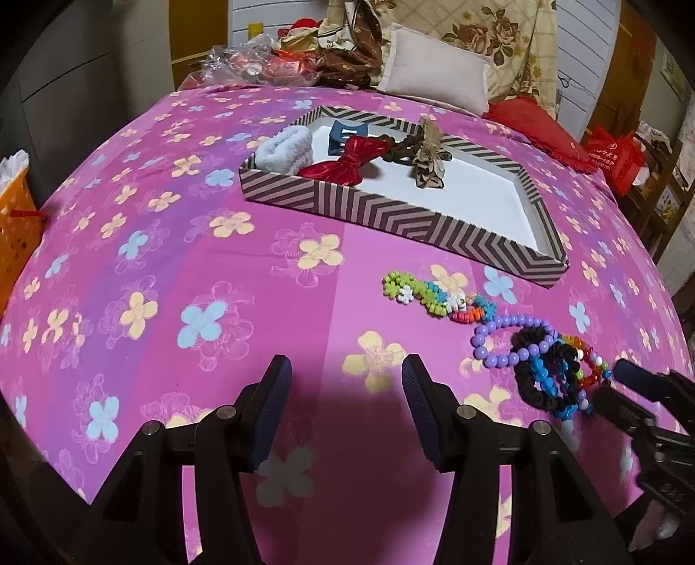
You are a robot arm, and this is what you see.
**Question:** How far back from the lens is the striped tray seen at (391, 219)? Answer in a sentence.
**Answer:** It's 8.6 inches away.

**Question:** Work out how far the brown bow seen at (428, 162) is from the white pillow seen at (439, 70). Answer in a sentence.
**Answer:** It comes to 30.3 inches.

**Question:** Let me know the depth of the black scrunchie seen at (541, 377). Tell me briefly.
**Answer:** 6.2 inches.

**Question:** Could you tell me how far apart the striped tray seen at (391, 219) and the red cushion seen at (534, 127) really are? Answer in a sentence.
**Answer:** My estimate is 31.0 inches.

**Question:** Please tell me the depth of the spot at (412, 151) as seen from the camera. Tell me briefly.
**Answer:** Somewhere near 11.9 inches.

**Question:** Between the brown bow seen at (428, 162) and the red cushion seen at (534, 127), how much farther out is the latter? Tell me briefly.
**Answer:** Roughly 11.1 inches.

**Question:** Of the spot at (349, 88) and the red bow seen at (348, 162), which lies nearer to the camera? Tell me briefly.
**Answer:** The red bow seen at (348, 162), it seems.

